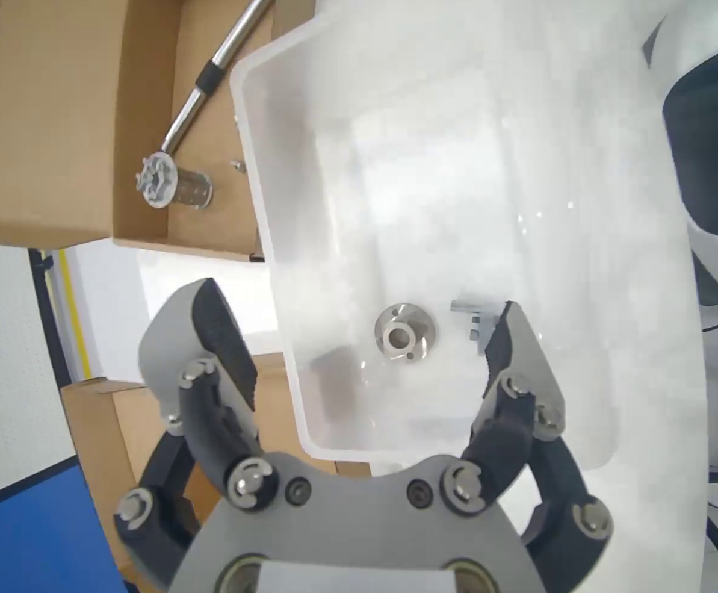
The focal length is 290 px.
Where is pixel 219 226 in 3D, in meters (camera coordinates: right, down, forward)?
(-0.160, -0.081, 0.322)

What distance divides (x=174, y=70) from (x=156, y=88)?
0.108 feet

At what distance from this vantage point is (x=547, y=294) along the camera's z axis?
0.763ft

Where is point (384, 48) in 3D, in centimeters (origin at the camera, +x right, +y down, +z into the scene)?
(2.1, -19.6, 21.9)

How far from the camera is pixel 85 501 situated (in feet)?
3.846

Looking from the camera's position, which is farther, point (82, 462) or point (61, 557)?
point (61, 557)

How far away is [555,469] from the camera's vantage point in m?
0.075

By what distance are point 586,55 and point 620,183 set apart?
0.102 m

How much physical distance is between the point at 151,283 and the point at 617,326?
507 millimetres

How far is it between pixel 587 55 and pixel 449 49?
0.104 meters

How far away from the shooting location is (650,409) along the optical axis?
8.53 inches

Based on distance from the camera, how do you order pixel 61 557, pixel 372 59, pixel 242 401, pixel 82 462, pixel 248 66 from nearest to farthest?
pixel 242 401
pixel 248 66
pixel 372 59
pixel 82 462
pixel 61 557

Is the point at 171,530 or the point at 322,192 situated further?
the point at 322,192

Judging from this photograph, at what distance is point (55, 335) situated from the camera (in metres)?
1.243

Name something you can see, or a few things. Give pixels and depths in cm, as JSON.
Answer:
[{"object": "small angular bracket", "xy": [475, 320], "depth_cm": 24.3}, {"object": "round flanged hub", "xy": [405, 332], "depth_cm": 26.0}]

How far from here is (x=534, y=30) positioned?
213mm

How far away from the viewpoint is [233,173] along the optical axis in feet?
1.010

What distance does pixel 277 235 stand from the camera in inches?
8.86
